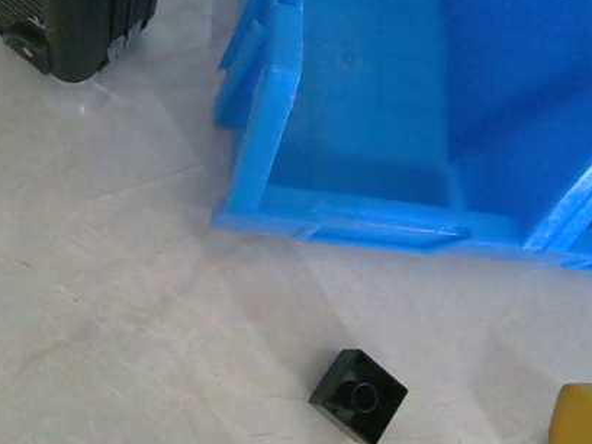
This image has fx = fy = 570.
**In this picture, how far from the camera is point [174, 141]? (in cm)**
28.4 centimetres

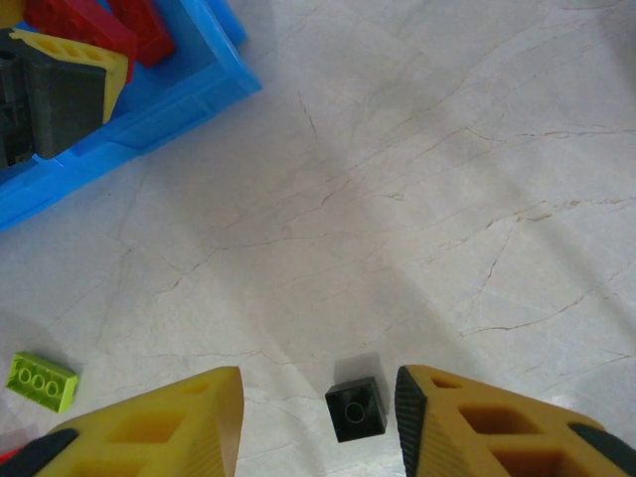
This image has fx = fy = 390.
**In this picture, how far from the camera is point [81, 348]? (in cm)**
33.7 centimetres

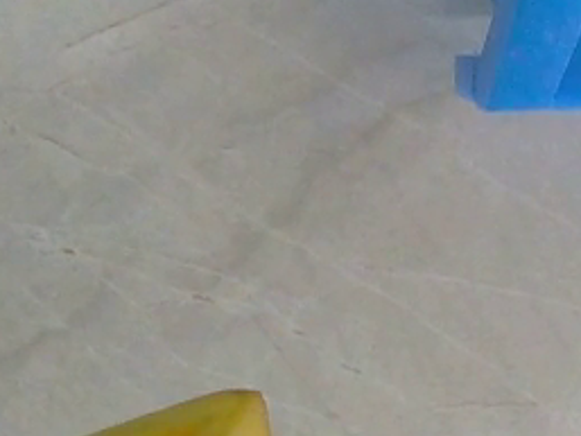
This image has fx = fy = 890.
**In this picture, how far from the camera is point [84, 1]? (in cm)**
20.5 centimetres

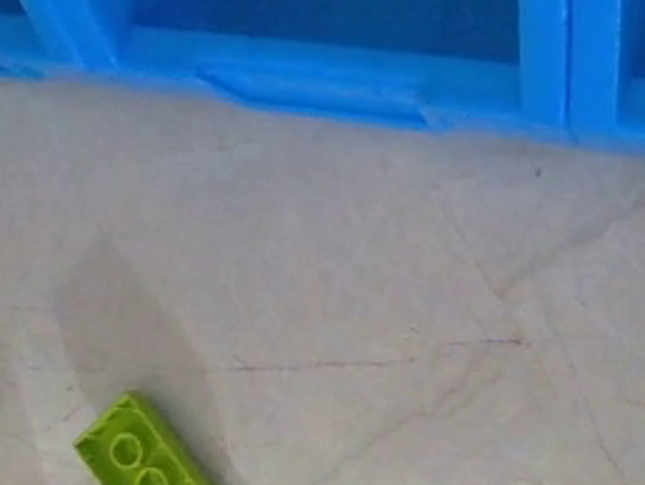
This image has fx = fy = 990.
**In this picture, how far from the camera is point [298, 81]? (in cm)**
29.6 centimetres

